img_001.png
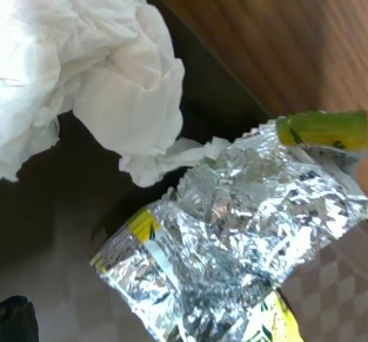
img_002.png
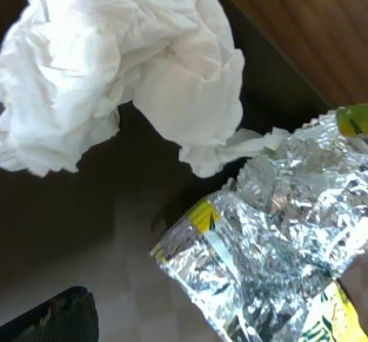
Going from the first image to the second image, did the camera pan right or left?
Left.
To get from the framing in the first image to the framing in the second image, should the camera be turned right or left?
Left.
